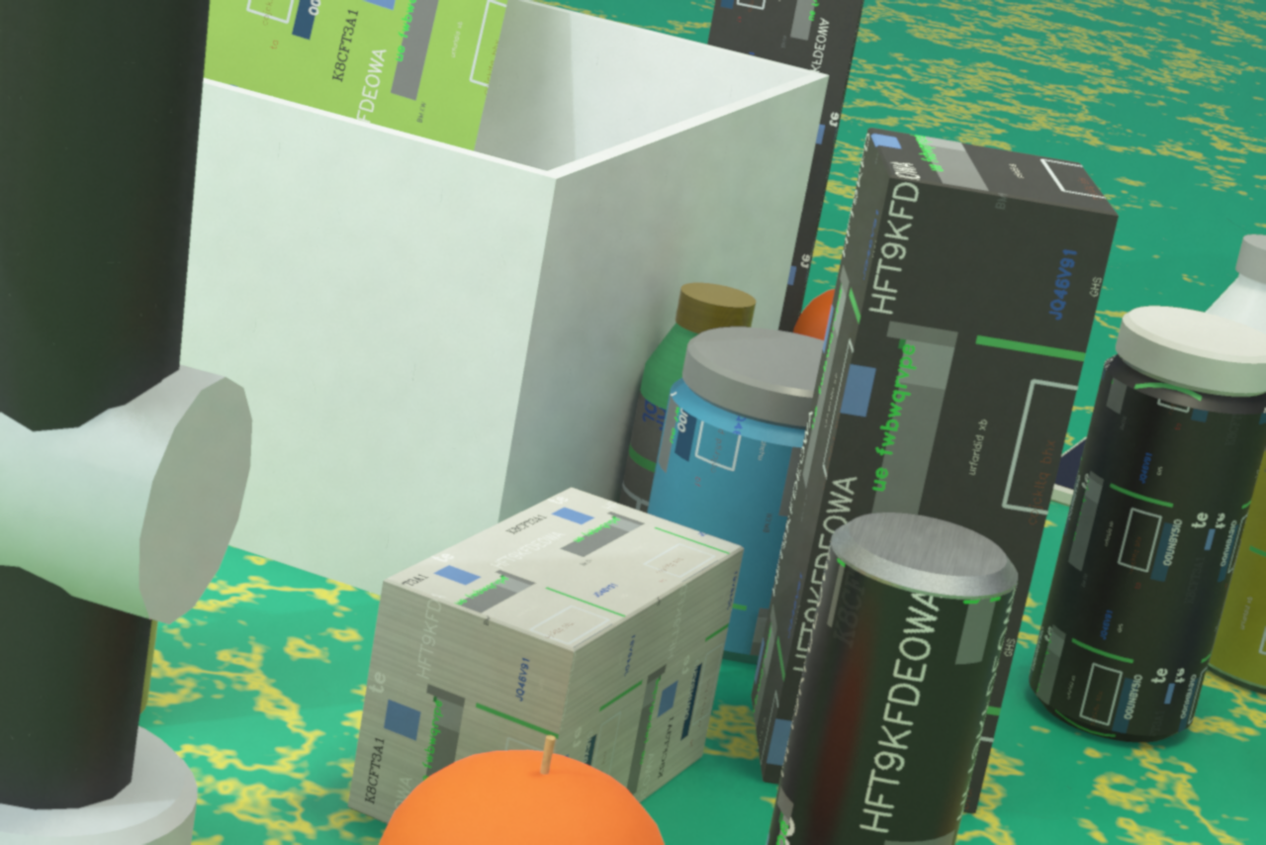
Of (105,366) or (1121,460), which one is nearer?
(105,366)

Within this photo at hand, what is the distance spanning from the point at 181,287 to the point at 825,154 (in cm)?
63.6

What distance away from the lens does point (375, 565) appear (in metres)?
0.994

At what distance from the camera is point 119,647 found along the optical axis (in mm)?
723

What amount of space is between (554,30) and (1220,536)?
429 millimetres

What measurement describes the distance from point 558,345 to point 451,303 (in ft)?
0.148

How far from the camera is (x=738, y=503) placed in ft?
3.185

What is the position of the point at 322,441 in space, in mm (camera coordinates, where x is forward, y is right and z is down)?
(990, -113, 7)

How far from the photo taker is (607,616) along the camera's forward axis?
0.812m

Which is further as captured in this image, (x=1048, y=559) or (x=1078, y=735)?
(x=1048, y=559)

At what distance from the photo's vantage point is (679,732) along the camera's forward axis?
2.906 ft

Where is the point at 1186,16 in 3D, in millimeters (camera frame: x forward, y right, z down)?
(2781, 569, -418)

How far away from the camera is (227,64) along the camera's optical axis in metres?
1.138

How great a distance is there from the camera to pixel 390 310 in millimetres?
966

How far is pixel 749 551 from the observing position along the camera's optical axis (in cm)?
97.5

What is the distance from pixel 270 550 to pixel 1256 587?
1.239 ft

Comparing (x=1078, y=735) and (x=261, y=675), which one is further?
(x=1078, y=735)
